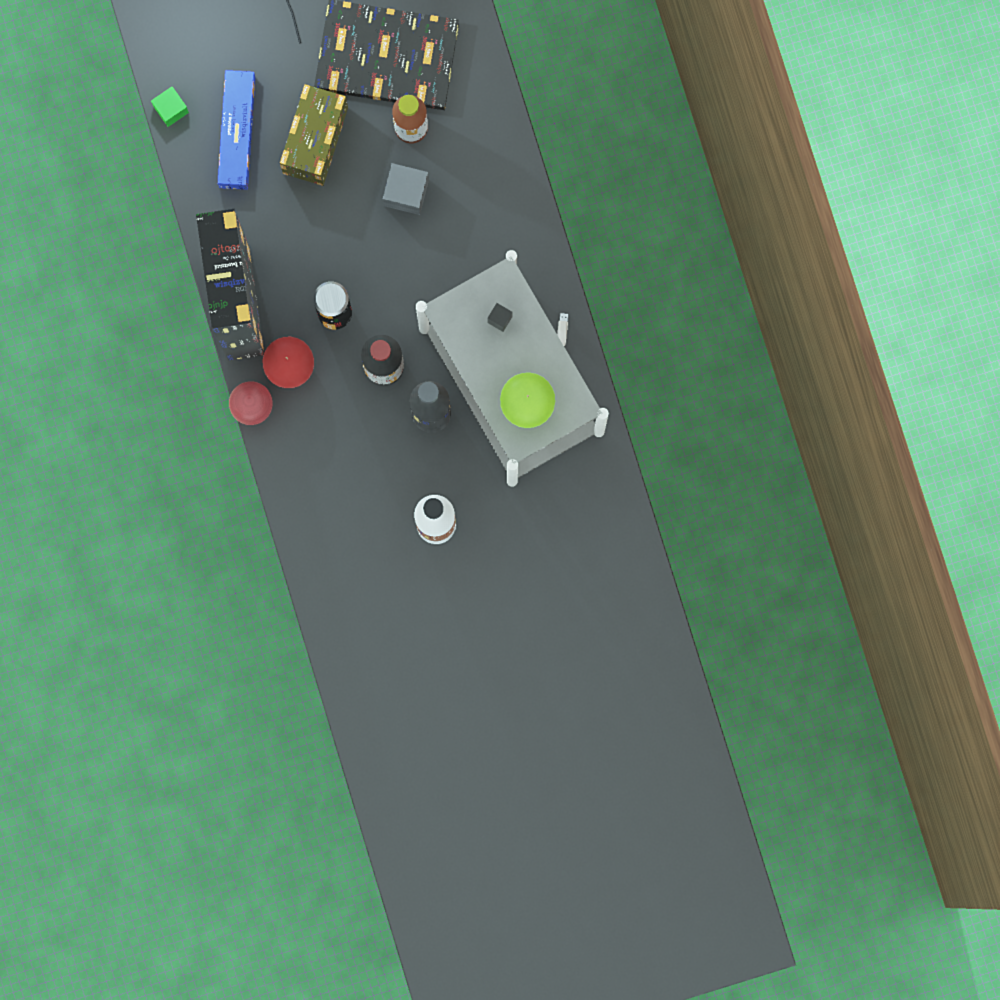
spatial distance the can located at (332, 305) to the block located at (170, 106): 1.4 feet
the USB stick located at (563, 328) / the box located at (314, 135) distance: 1.6 feet
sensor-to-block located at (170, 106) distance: 17.6 feet
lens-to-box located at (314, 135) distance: 17.4 feet
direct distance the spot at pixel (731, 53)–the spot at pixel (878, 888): 4.9 feet
